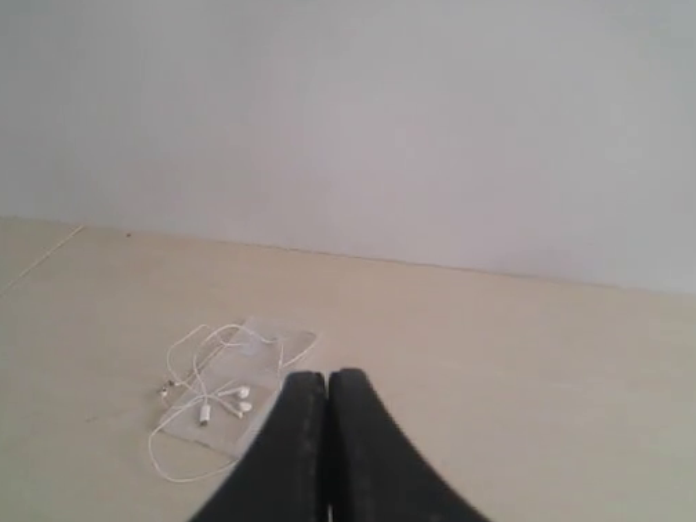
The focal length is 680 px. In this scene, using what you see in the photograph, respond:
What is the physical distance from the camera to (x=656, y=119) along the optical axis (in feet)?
2.16

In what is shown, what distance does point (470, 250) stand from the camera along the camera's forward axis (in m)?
0.86

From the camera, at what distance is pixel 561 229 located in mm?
781

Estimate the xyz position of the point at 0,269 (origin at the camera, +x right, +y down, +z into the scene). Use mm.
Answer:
(-589, 15, 1136)

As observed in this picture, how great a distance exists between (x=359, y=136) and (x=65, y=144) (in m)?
0.55

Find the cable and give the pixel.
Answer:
(240,403)

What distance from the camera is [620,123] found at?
2.209 ft

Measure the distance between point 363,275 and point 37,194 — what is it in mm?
674

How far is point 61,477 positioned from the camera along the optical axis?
73.3 cm

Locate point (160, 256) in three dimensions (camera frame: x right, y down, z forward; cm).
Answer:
(-29.7, -0.8, 106.7)

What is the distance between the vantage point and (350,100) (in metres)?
0.79

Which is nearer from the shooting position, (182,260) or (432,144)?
(432,144)

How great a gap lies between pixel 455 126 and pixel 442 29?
11.0 centimetres

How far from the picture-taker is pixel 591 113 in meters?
0.68

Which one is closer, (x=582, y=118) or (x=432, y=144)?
(x=582, y=118)

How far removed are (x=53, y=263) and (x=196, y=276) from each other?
29.5 centimetres

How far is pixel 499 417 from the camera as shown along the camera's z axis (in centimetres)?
68.3

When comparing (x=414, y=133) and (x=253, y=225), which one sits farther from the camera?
(x=253, y=225)
